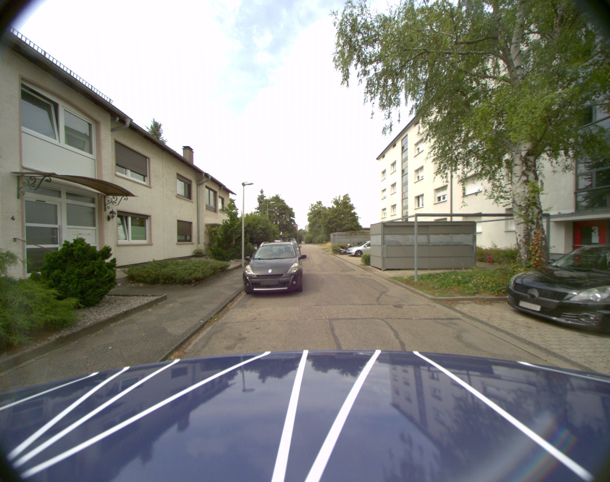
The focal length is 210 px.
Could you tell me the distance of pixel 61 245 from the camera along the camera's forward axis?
6040mm

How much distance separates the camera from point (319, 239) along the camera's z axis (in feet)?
149

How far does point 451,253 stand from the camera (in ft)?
32.9

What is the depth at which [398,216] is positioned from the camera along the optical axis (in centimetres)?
2662

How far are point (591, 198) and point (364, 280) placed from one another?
11292mm

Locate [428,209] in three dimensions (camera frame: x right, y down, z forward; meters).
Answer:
(11.57, -3.22, 20.23)

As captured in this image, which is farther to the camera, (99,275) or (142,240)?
(142,240)

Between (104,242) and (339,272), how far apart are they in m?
9.41

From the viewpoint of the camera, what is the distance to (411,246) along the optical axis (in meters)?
10.00

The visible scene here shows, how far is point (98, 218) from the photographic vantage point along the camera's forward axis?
7.00 metres

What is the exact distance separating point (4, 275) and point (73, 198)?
491 cm

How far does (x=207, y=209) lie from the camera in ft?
51.9

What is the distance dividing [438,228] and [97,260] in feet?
38.6

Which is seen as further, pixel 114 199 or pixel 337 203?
pixel 337 203

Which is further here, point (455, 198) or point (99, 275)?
point (455, 198)

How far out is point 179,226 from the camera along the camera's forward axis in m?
13.0

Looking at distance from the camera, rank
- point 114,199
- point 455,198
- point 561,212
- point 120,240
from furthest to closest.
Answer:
point 455,198 → point 561,212 → point 120,240 → point 114,199

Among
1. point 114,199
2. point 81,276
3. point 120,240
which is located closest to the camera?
point 81,276

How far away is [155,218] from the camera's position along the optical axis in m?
10.7

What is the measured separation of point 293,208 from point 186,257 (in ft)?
123

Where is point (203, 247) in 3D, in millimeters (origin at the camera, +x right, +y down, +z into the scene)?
(-7186, 287, 15047)

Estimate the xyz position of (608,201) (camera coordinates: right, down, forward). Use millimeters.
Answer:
(14064, -1961, 9951)

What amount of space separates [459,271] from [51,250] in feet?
49.8
